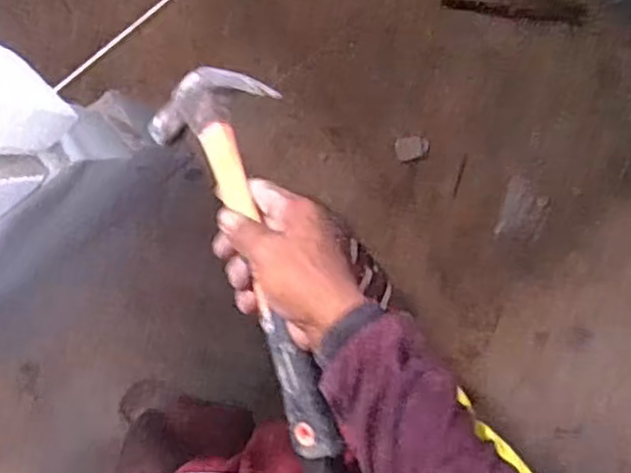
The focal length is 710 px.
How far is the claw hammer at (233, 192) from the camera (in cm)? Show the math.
Edge pixels: (176, 87), (342, 451)
Actual size parallel to the image plane ≈ 28.1 cm
Size in pixels = sqrt((342 - 176)^2 + (451 - 87)^2) = 400 px
Distance = focal length * actual size / size in pixels = 710 * 28.1 / 400 = 49.9 cm
